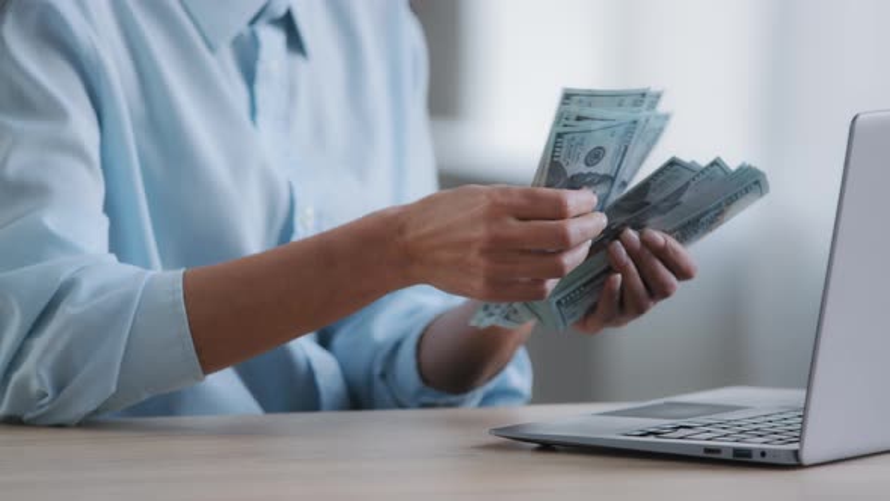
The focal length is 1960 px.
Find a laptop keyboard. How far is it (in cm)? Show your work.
Pixel: (732, 429)
Edges: (622, 433), (800, 427)
Span in pixels = sqrt((800 - 622)**2 + (433 - 427)**2) = 178 px
Physical span ~ 9.6 cm
Distance from the camera = focal length * physical span / span in pixels = 1960 * 9.6 / 178 = 105.7 cm
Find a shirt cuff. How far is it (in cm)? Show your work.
Pixel: (157, 344)
Edges: (141, 400), (177, 270)
Span in pixels = sqrt((177 - 141)**2 + (400 - 270)**2) = 135 px
Physical span ~ 7.9 cm
Distance from the camera = focal length * physical span / span in pixels = 1960 * 7.9 / 135 = 114.7 cm
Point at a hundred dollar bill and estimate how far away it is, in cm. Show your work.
Pixel: (672, 224)
Edges: (539, 317), (762, 172)
Span in pixels = sqrt((762 - 539)**2 + (317 - 172)**2) = 266 px
Physical span ~ 16.3 cm
Distance from the camera = focal length * physical span / span in pixels = 1960 * 16.3 / 266 = 120.1 cm
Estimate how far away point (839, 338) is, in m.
0.950
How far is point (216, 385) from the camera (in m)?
1.319
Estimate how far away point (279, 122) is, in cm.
139.4
